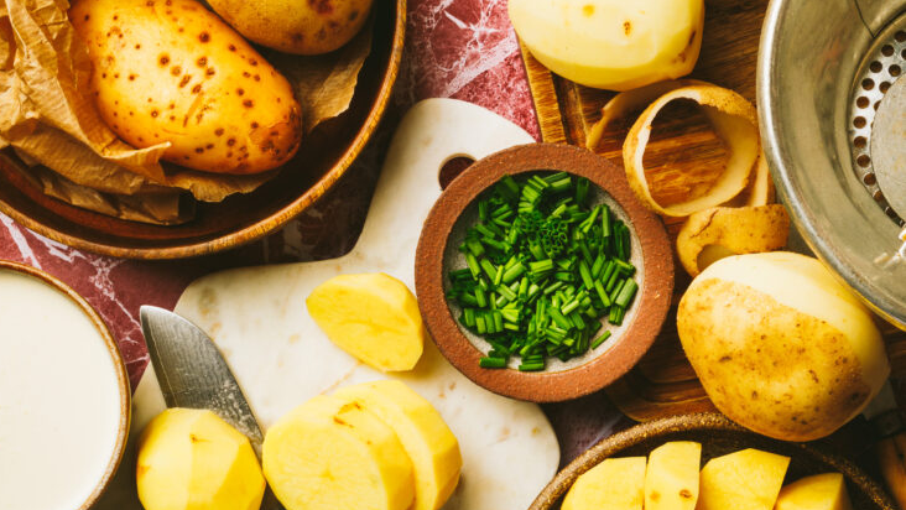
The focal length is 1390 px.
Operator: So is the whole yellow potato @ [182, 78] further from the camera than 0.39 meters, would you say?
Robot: Yes
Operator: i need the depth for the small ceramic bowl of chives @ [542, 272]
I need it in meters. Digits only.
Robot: 0.58
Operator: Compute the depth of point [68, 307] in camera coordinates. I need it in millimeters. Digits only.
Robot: 574
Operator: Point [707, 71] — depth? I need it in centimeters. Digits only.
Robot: 58
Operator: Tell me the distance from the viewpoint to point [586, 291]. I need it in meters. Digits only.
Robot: 0.57
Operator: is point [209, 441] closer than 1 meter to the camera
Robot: Yes
